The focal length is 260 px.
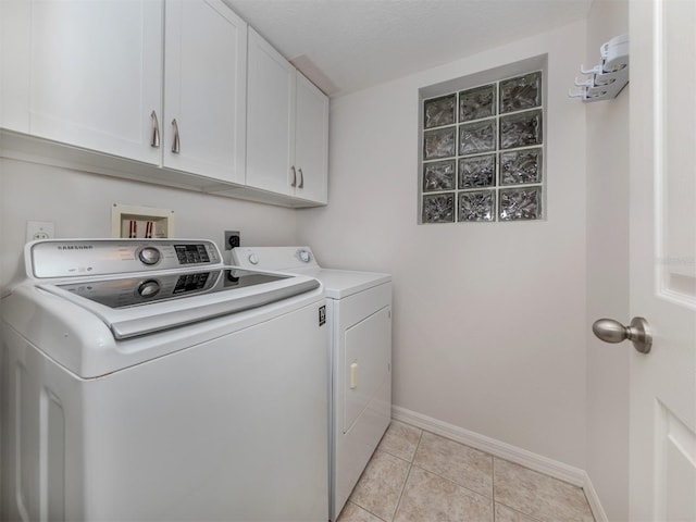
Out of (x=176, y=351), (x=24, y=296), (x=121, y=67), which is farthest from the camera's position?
(x=121, y=67)

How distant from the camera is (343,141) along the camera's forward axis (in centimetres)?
200

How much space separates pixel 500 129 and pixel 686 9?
1.29m

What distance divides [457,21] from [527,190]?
969 millimetres

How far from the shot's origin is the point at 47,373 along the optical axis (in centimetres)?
49

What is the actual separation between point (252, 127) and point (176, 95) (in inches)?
15.0

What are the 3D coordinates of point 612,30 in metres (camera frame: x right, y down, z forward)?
(1.06, -0.92, 1.04)

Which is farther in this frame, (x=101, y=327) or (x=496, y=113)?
(x=496, y=113)

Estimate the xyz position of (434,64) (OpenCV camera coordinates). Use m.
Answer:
(0.55, -1.25, 1.65)

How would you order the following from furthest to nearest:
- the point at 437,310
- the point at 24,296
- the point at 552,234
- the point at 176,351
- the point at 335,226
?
the point at 335,226, the point at 437,310, the point at 552,234, the point at 24,296, the point at 176,351

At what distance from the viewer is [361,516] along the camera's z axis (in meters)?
1.19

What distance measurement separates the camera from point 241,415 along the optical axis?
0.65 m

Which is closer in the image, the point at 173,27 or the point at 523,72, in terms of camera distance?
the point at 173,27

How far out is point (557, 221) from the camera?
1382mm

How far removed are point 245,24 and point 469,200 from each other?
5.15 feet

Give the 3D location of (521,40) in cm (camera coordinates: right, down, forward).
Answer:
(97, -123, 145)

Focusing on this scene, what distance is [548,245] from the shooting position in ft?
4.59

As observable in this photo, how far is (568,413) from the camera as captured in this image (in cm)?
137

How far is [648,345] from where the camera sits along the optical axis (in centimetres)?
49

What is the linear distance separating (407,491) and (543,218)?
1.61m

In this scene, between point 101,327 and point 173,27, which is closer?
point 101,327

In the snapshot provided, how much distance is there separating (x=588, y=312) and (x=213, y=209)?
6.90ft

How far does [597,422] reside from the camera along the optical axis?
120 centimetres
